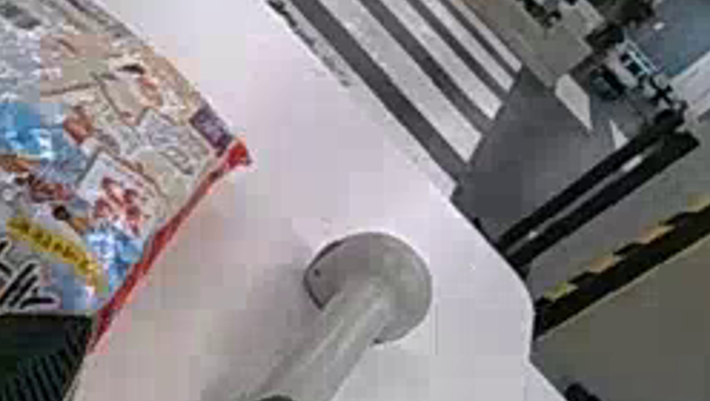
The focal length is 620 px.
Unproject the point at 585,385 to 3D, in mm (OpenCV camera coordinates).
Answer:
(831, 666, 2378)

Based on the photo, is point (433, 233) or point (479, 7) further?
point (479, 7)

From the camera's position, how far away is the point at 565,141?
5323 millimetres

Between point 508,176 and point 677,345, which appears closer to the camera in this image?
point 677,345

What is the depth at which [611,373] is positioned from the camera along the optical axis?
2.335 metres

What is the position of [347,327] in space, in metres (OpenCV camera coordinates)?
(-0.005, 0.067, 0.337)

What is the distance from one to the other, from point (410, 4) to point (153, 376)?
4.471 meters

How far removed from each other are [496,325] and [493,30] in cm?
609.7

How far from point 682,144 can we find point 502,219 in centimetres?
112.0

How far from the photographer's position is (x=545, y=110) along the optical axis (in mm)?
5564

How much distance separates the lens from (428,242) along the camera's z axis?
0.576 meters

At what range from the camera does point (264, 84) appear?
0.540 m

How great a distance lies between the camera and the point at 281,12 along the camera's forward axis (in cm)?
264.0

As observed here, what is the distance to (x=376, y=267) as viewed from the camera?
370 mm

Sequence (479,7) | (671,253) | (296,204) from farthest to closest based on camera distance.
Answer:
(479,7) → (671,253) → (296,204)

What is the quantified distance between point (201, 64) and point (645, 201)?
7.985ft

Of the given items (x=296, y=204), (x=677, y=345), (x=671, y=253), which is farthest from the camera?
(x=677, y=345)

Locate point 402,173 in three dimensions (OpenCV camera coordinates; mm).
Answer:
(46, -28, 633)

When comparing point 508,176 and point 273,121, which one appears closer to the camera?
point 273,121

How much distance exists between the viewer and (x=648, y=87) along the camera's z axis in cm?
1339.0

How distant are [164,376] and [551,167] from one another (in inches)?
170.54

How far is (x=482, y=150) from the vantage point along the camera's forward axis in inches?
138.32

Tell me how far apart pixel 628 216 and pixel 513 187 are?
98.2 centimetres
